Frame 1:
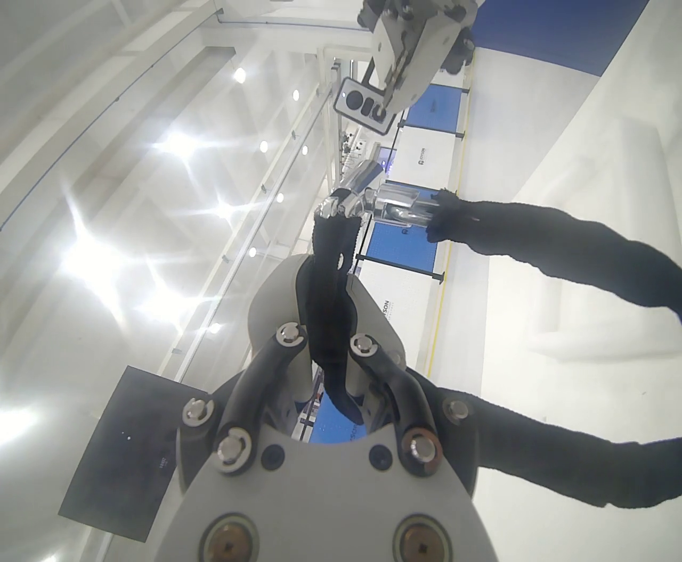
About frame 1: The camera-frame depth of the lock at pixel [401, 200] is 11 centimetres.
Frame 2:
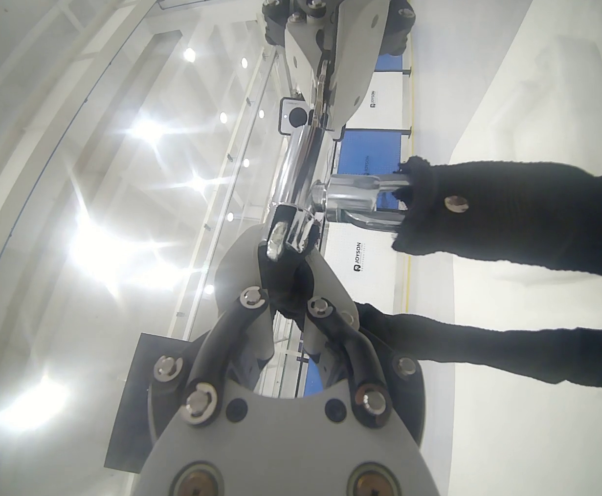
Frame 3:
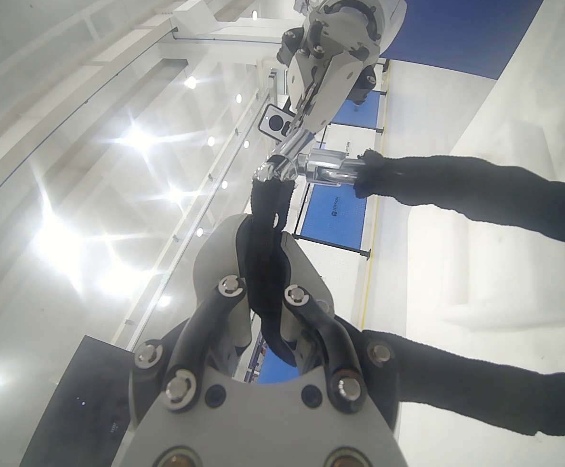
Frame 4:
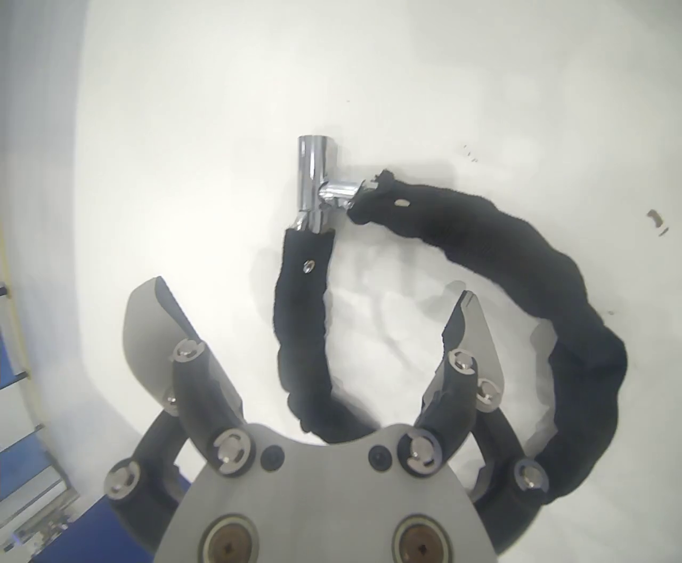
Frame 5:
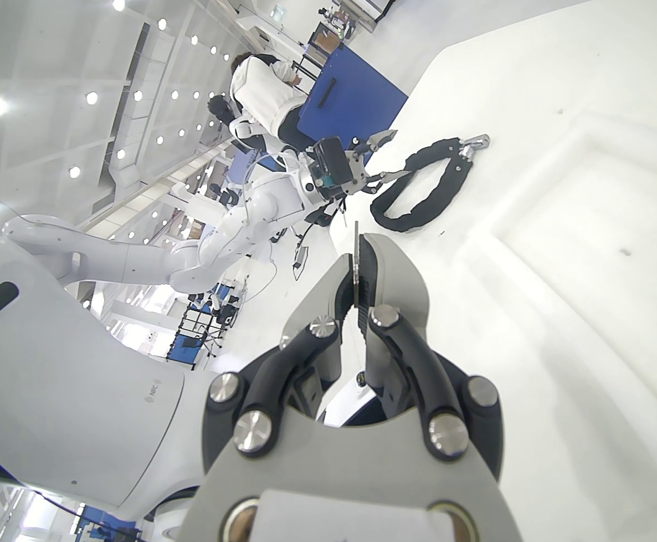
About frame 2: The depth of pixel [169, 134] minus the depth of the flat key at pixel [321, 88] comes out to 370 centimetres.
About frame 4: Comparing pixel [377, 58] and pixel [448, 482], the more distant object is pixel [377, 58].
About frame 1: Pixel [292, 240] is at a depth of 523 centimetres.
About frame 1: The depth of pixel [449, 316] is 274 centimetres.
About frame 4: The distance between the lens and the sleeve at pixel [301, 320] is 14 centimetres.
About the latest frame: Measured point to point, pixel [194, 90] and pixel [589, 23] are 756 centimetres apart.
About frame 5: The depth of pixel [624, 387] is 16 centimetres.
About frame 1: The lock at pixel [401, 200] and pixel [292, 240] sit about 525 centimetres from each other.
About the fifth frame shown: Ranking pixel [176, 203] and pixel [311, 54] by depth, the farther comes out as pixel [176, 203].
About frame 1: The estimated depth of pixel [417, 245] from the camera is 350 centimetres.
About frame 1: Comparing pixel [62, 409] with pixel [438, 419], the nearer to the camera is pixel [438, 419].
